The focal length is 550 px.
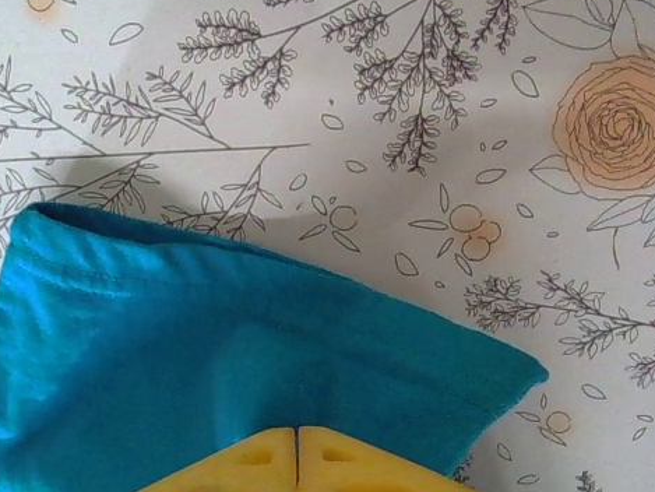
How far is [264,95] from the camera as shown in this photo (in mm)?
165

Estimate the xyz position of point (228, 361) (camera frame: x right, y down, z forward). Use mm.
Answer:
(-30, 34, 161)

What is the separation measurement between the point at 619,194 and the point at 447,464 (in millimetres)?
93

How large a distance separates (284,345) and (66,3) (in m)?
0.125

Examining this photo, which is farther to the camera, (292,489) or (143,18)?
(143,18)

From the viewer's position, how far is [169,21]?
0.162 metres

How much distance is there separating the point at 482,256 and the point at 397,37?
0.230 feet

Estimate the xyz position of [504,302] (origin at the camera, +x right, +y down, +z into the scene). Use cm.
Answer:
(5.4, 1.7, 17.2)

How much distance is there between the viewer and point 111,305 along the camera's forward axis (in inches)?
6.63

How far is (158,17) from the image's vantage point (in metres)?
0.162

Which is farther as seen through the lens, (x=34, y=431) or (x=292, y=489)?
(x=34, y=431)

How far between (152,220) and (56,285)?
37mm

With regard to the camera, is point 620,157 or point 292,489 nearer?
point 292,489

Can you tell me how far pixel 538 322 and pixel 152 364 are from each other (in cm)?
12.0

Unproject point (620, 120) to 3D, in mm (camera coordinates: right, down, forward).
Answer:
(85, -36, 163)

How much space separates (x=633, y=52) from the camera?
16.0 centimetres

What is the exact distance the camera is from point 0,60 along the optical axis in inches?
6.50

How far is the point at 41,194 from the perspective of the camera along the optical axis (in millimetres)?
171

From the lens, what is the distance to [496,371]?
15.8cm

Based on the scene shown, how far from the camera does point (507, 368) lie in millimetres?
159

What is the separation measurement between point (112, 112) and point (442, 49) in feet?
0.335
